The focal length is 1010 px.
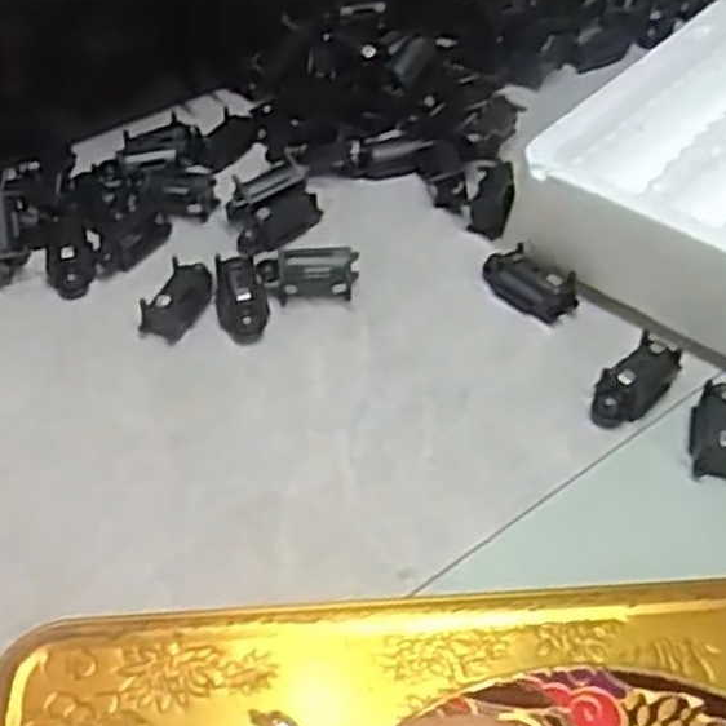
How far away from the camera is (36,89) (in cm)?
44.7

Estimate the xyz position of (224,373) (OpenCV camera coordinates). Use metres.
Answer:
(-0.047, 0.004, 0.343)

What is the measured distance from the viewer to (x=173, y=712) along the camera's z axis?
24.5 centimetres

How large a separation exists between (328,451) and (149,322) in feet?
0.275

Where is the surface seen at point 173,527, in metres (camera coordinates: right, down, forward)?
(-0.056, 0.048, 0.298)

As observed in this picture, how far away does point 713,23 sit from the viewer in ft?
1.394

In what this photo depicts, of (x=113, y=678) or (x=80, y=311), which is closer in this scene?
(x=113, y=678)

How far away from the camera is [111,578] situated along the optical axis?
0.284 meters

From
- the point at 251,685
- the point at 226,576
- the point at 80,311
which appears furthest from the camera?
the point at 80,311

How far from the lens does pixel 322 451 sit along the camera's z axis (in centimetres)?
31.9

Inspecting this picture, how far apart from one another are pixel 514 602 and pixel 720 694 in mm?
51

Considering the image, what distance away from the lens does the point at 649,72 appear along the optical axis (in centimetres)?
40.0

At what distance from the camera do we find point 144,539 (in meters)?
0.294

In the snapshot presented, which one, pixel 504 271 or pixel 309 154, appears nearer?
pixel 504 271

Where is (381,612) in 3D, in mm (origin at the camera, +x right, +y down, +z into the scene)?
(5, 64, 264)

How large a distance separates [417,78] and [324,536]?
233mm

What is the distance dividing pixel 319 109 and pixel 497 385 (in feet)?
0.531

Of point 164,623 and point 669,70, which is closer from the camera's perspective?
point 164,623

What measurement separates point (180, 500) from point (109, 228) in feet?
0.415

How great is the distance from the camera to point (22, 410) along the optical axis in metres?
0.331

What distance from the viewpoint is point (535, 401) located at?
0.335 m

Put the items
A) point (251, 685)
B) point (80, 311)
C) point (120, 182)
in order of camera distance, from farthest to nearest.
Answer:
point (120, 182), point (80, 311), point (251, 685)

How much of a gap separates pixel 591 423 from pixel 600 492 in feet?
0.091
